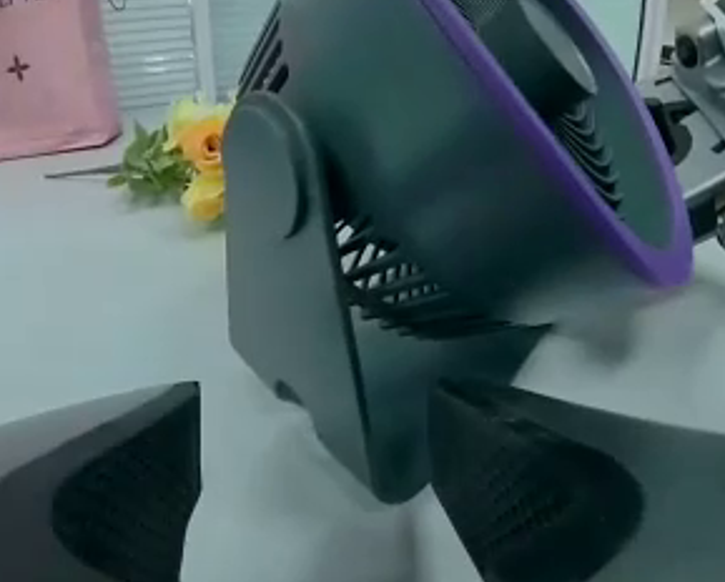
Is the spot at (214,475) less than 0.2 m away from where the picture was taken? Reply YES or NO. -> YES
Is the spot at (568,28) less than 0.06 m away from where the picture was taken? Reply YES or NO. -> NO
Is the spot at (144,385) less than 0.4 m away from where the picture was taken? Reply YES or NO. -> YES
Is the spot at (625,375) less than 0.092 m away from where the picture was taken? Reply YES or NO. -> NO
Is the spot at (495,465) less than 0.13 m away from where the picture was taken? Reply YES or NO. -> YES
Is the spot at (377,553) less than 0.2 m away from where the picture was taken? Reply YES or NO. -> YES
Let me check the distance from the spot at (625,375) to the spot at (568,28). (in meters) -> 0.164 m
